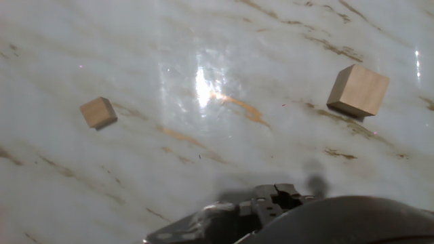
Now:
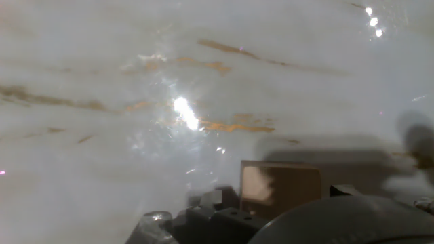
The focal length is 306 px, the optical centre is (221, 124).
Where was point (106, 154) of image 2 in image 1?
[269, 42]
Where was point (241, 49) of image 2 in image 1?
[359, 12]
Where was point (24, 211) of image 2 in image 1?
[215, 56]
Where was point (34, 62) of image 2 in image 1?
out of view
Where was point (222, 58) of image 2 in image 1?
[348, 14]
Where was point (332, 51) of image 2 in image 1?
[407, 32]
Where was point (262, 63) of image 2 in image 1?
[368, 24]
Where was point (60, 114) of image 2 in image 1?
[251, 12]
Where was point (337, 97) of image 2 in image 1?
[401, 57]
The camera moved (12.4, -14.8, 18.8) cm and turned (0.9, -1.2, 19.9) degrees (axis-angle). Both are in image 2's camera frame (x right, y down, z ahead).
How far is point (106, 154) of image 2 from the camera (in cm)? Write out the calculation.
Same point in image 1: (269, 42)
Lens distortion: small
With the camera's turn undone = (269, 42) rotated by (-0.9, 1.2, -19.9) degrees = (245, 34)
Parallax in x = 245 - 106 = 139 px
Pixels from centre = 245 - 221 = 24 px
Depth = (focal length × move right - pixels from centre × move ahead) / parallax = (306 × 12.4 - 24 × 18.8) / 139 = (3794.4 - 451.2) / 139 = 3343.2 / 139 = 24.1 cm
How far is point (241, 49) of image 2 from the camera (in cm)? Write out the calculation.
Same point in image 1: (359, 12)
Lens distortion: small
With the camera's turn undone = (359, 12) rotated by (-0.9, 1.2, -19.9) degrees = (320, -25)
Parallax in x = 320 - 241 = 79 px
Pixels from centre = 320 - 221 = 99 px
Depth = (focal length × move right - pixels from centre × move ahead) / parallax = (306 × 12.4 - 99 × 18.8) / 79 = (3794.4 - 1861.2) / 79 = 1933.2 / 79 = 24.5 cm
